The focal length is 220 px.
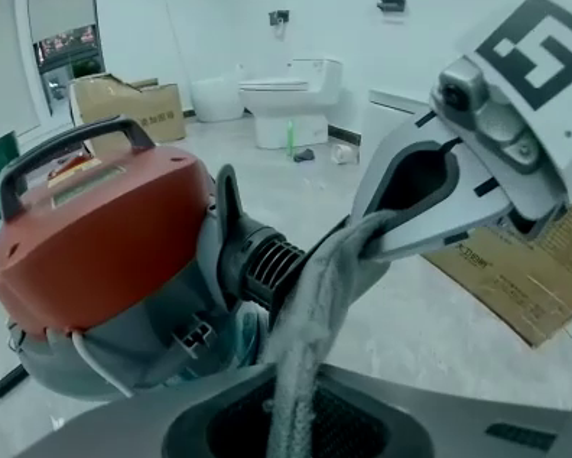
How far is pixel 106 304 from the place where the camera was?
104mm

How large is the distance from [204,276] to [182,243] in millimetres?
32

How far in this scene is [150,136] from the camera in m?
1.57

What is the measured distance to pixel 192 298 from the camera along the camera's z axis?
154 mm

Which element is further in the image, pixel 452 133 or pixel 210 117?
pixel 210 117

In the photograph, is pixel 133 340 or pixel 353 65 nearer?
pixel 133 340

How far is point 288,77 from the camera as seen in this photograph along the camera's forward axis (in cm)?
142.8

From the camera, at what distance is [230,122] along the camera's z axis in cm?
226.4

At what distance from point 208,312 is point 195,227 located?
73 millimetres

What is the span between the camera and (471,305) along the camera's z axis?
0.55 meters

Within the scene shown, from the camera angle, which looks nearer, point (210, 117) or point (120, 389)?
point (120, 389)

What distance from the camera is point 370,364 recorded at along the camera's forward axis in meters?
0.42

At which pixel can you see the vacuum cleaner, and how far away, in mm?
(96,259), 98 mm

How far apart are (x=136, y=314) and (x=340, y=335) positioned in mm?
477

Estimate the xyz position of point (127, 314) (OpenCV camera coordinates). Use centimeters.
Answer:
(-10.2, 5.2, 11.5)

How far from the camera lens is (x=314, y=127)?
5.248 ft

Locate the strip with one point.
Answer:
[306, 369]

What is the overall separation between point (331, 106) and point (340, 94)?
0.25 meters

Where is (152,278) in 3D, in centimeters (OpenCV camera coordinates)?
(-8.6, 3.0, 12.5)
